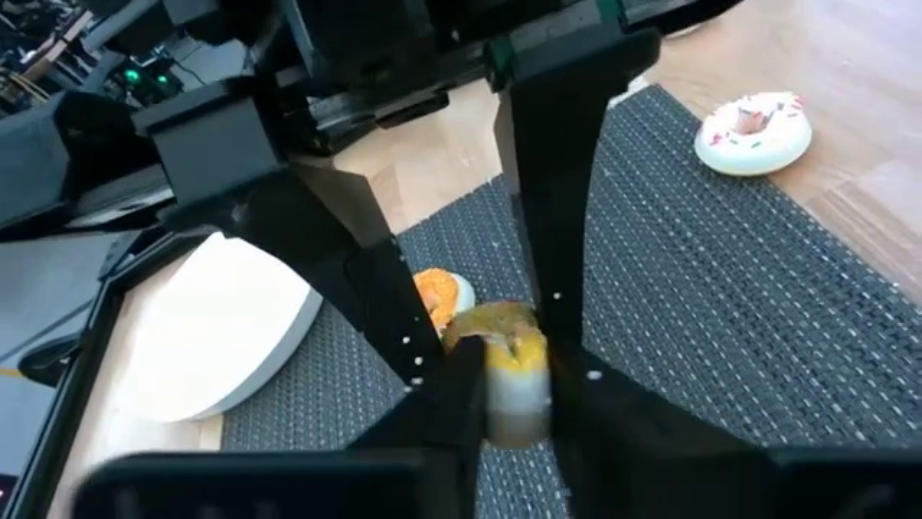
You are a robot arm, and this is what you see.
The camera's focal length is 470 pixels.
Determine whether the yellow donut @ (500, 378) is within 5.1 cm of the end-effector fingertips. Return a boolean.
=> True
